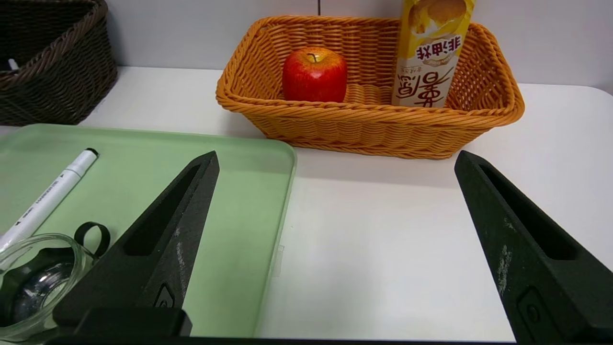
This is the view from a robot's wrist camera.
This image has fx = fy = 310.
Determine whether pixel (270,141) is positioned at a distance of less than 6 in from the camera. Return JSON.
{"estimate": false}
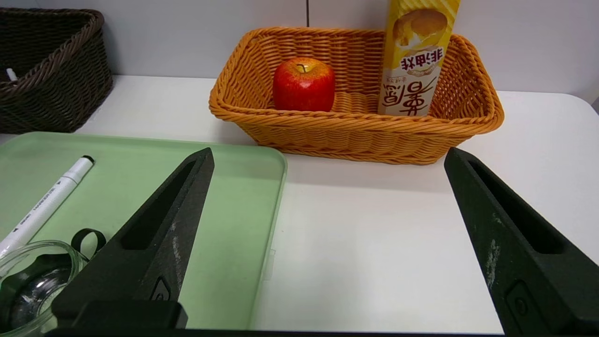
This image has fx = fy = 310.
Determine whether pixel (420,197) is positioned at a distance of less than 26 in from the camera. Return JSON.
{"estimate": true}
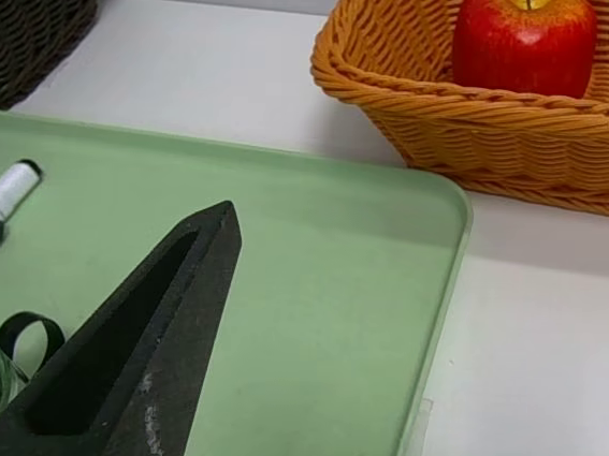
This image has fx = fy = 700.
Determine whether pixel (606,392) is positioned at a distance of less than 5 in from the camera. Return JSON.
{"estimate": false}
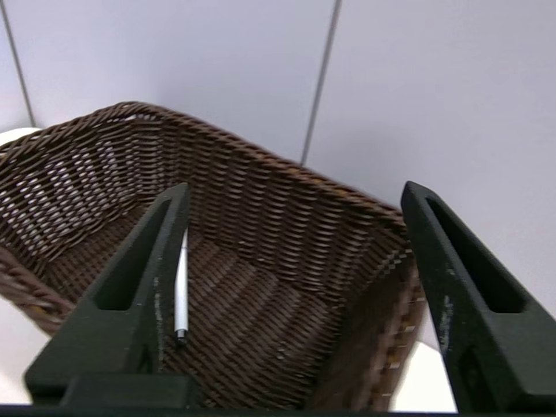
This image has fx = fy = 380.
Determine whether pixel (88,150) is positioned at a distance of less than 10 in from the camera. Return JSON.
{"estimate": false}
